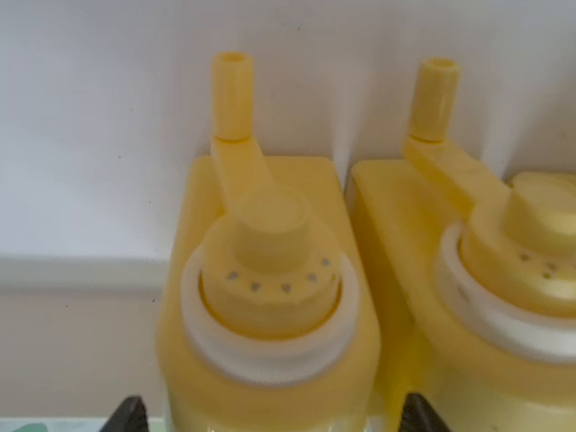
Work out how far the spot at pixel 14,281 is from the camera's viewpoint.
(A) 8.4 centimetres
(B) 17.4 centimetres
(B)
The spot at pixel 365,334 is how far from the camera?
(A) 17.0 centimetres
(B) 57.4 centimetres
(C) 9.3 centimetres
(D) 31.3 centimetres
(C)
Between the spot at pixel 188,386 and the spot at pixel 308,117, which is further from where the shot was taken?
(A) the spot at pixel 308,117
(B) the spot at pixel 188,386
(A)
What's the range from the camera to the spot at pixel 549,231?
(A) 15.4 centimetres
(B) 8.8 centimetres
(B)
